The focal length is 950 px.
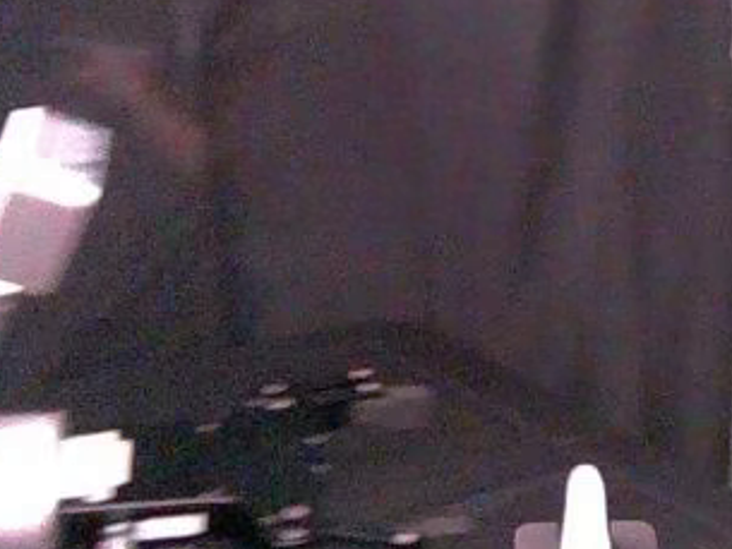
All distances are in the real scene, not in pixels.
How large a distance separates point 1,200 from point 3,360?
0.555m

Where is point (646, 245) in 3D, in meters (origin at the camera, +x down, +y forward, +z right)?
(-0.027, 0.888, 0.271)

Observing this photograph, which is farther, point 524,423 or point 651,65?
point 651,65

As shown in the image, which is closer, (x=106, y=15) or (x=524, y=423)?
(x=524, y=423)

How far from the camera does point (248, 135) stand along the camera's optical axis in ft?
2.665

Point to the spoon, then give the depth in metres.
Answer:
(586,543), 0.147 metres

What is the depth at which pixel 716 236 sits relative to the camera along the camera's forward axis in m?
0.854

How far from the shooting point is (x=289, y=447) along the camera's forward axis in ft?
1.320

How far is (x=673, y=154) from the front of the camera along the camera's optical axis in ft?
2.801

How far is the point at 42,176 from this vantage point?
28.8 centimetres

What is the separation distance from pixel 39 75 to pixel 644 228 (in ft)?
1.771

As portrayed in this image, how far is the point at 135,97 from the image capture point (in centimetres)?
77.2

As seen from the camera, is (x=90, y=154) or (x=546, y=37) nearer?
(x=90, y=154)

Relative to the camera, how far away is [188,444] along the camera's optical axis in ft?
1.308

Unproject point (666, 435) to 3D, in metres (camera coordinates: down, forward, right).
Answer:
(0.162, 0.925, 0.299)

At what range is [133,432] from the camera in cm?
40.3

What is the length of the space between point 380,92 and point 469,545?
1.410 feet

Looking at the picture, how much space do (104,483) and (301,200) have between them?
0.492 metres
